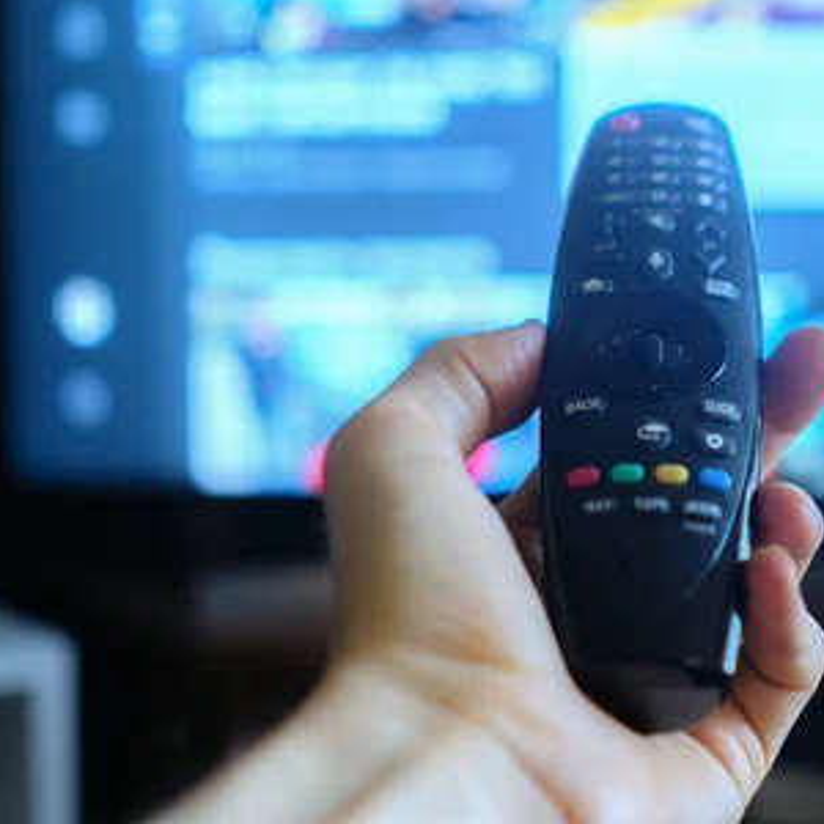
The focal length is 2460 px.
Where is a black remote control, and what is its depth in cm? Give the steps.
Pixel: (655, 418)
Opposite edges: (644, 731), (660, 105)
Span in pixels = √((660 − 644)² + (731 − 105)²) = 626 px
Real span ≈ 14.8 cm
Distance = focal length × real span ÷ span in pixels = 2460 × 14.8 ÷ 626 = 58.2 cm
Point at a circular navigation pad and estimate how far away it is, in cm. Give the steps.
Pixel: (655, 347)
Opposite edges: (586, 347), (726, 347)
Span in pixels = 726 − 586 = 140 px
Real span ≈ 3.3 cm
Distance = focal length × real span ÷ span in pixels = 2460 × 3.3 ÷ 140 = 58.0 cm
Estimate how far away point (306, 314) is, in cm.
84.5
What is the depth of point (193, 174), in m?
0.854
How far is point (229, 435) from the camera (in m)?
0.850
